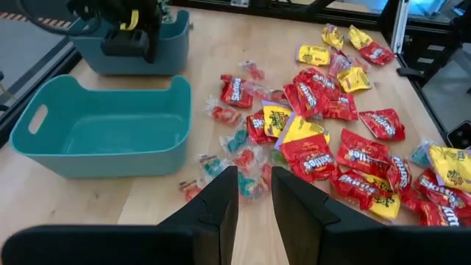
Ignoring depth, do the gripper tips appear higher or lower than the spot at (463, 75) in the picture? Lower.
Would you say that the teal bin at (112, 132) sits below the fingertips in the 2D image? No.
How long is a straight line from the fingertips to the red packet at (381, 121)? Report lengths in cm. Roughly 41.1 cm.
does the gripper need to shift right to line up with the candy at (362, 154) Yes.
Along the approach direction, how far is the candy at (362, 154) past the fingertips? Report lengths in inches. Roughly 9.8 in.
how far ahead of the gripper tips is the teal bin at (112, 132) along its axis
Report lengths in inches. Roughly 10.3 in.
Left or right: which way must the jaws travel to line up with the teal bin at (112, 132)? Left.
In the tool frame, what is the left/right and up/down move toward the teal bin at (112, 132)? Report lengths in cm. Left 21.1 cm and down 7.1 cm.
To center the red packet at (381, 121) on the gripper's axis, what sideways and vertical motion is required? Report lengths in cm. Right 25.1 cm and down 6.8 cm.
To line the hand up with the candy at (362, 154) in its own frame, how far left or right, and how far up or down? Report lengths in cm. Right 18.8 cm and down 10.2 cm.
